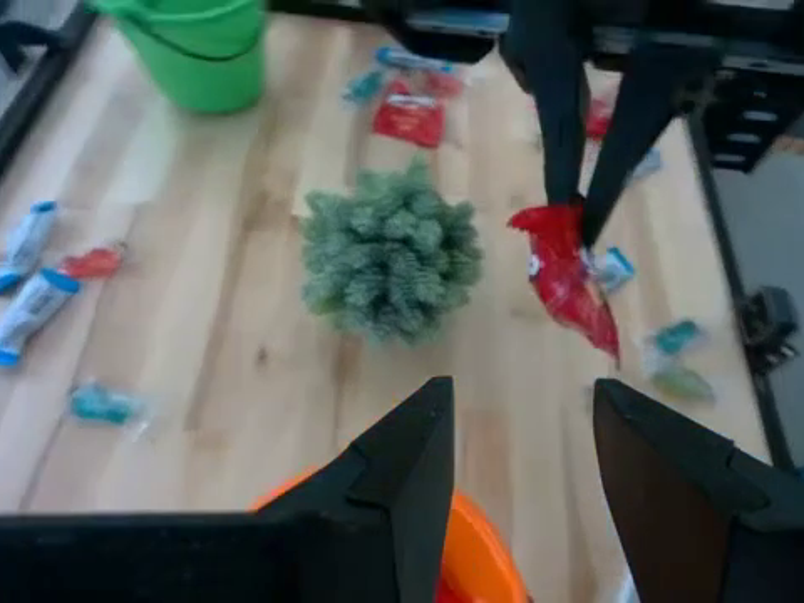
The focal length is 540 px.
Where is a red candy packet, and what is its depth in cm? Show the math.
Position in the image: (411, 118)
Edges: (380, 104), (442, 123)
Apparent size = √((442 - 380)² + (123 - 104)²) = 65 px
Real size ≈ 7.5 cm
Depth = focal length · real size / apparent size = 540 · 7.5 / 65 = 62.3 cm
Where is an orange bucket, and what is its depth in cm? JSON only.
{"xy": [481, 577], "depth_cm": 30.7}
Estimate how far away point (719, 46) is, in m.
0.181
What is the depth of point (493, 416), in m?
0.461
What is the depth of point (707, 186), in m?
0.629
